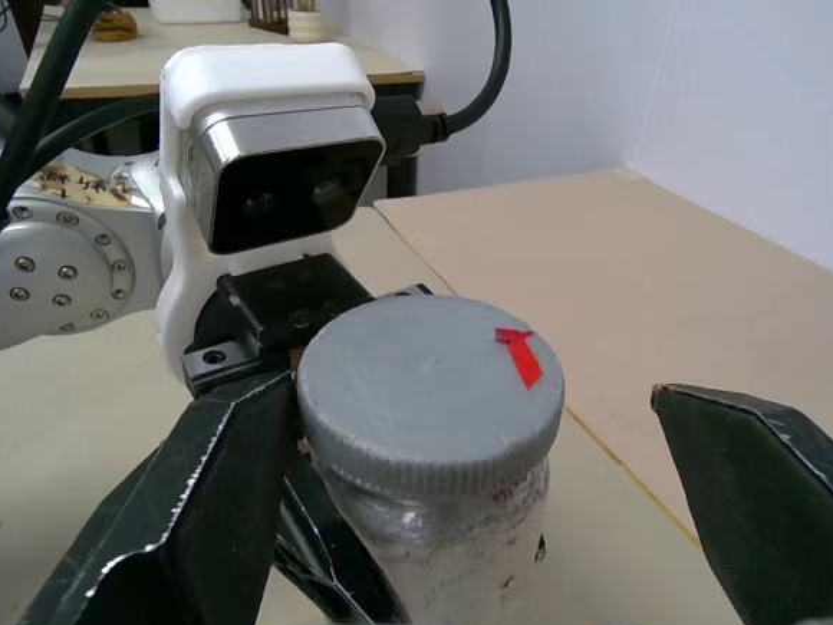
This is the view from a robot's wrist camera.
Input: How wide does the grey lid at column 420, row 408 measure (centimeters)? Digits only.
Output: 4.3
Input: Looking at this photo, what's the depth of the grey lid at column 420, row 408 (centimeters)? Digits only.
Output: 8.9
